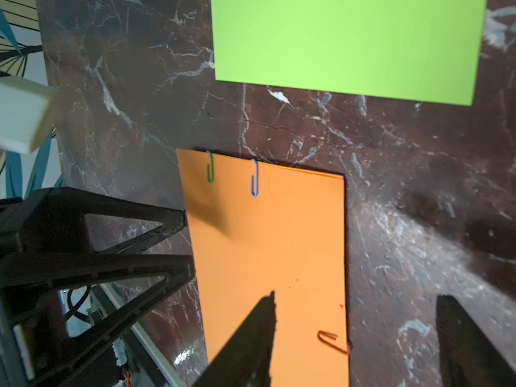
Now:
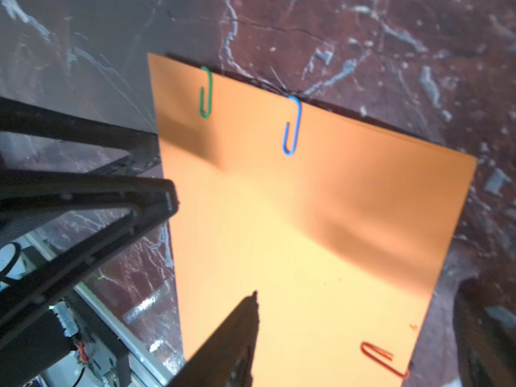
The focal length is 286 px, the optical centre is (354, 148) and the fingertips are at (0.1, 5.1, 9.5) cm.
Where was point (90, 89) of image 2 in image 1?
[155, 160]
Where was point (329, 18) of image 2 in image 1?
[299, 122]
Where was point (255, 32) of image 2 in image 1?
[259, 128]
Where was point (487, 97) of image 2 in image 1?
[387, 172]
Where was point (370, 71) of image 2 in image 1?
[323, 155]
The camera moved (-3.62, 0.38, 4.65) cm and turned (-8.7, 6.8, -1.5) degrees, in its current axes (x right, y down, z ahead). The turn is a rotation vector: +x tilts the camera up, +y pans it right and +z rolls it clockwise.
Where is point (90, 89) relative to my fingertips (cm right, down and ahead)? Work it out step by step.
Same point in image 1: (155, 160)
Lens distortion: small, but non-square pixels can throw off triangulation
Estimated depth ≈ 17.6 cm
Right of the camera ≈ -16.3 cm
Down from the camera ≈ -3.4 cm
Offset = (right, down, depth) − fingertips = (-16.3, -3.4, 17.6) − (0.1, 5.1, 9.5) = (-16.4, -8.5, 8.1) cm
Would the fingertips close on that exact spot? no
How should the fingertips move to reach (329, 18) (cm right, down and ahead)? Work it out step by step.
Same point in image 1: (299, 122)
Lens distortion: small
With the camera's turn undone = (299, 122) rotated by (8.7, -6.8, 1.5) degrees = (262, 74)
Parallax in x = 262 − 329 = -67 px
Pixels from centre = 262 − 354 = -92 px
Depth = (focal length × move right − pixels from centre × move ahead) ÷ parallax = (286 × (-3.62) − (-92) × 4.65) ÷ (-67) = (-1035.32 − (-427.8)) ÷ (-67) = -607.52 ÷ (-67) = 9.1 cm
Right of the camera ≈ -0.8 cm
Down from the camera ≈ -3.9 cm
Offset = (right, down, depth) − fingertips = (-0.8, -3.9, 9.1) − (0.1, 5.1, 9.5) = (-0.9, -9.0, -0.4) cm
Would the fingertips close on that exact spot? no
